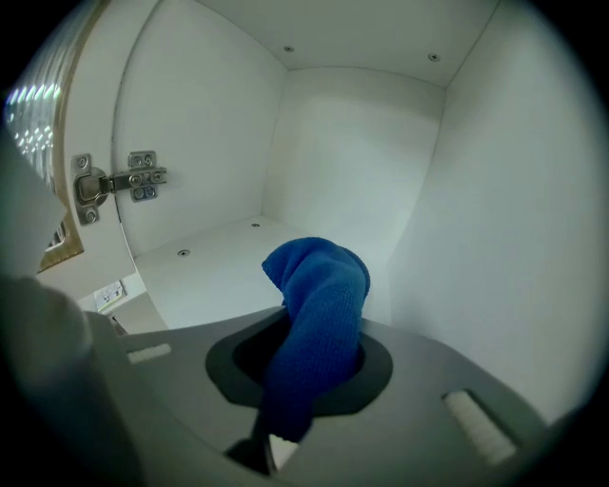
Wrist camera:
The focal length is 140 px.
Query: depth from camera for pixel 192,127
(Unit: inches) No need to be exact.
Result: 5 in
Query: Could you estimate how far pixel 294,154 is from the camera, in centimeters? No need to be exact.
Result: 23 cm
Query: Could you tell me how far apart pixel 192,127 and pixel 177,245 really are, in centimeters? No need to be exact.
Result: 15 cm
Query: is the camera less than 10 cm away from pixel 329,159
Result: No
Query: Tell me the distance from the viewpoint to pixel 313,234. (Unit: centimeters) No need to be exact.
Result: 27 cm
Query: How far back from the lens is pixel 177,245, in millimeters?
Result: 149 mm
